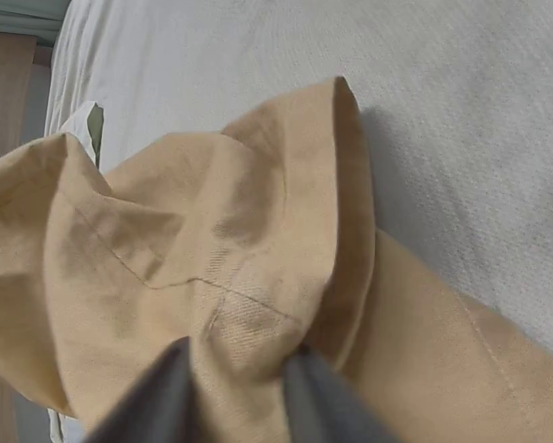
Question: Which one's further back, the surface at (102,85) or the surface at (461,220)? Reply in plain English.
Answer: Of the surface at (102,85) and the surface at (461,220), the camera is farther from the surface at (102,85).

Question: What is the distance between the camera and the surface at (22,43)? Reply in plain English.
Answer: The depth at the surface at (22,43) is 1.046 m.

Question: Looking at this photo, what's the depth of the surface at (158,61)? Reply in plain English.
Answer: The camera's distance to the surface at (158,61) comes out to 0.320 m.

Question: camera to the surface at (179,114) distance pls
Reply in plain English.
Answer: The image puts the surface at (179,114) at a depth of 0.280 m.

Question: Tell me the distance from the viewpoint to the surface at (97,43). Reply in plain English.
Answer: Along the camera's viewing axis, the surface at (97,43) is 0.530 m out.

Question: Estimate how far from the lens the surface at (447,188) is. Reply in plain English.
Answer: By my estimate, the surface at (447,188) is 0.122 m from the camera.

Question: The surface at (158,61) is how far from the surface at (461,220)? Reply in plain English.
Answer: The segment joining the surface at (461,220) and the surface at (158,61) has a length of 0.318 m.

